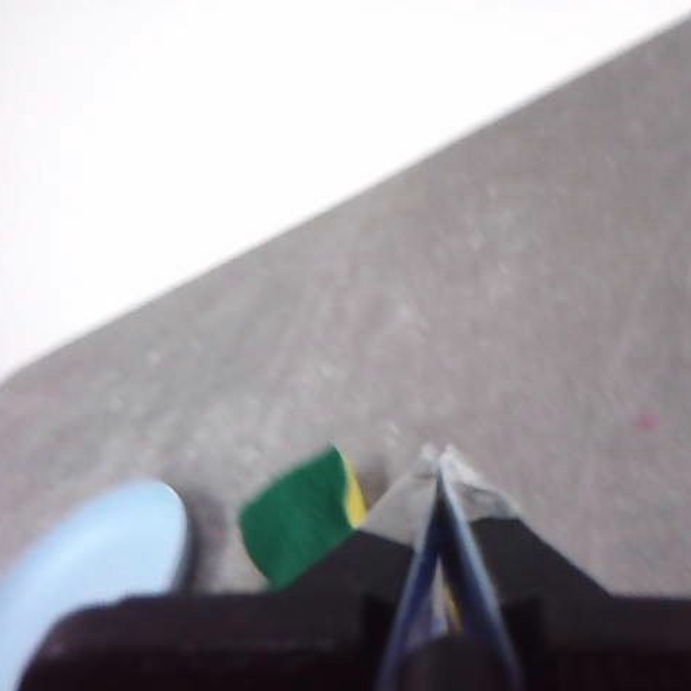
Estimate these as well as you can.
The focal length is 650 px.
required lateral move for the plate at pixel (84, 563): Left.
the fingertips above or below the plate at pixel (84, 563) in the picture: Above.
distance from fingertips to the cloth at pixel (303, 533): 210 mm.
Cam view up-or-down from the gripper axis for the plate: Down.
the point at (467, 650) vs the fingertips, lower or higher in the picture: Lower.
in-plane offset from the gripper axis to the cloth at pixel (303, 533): Left 67 mm, down 131 mm.
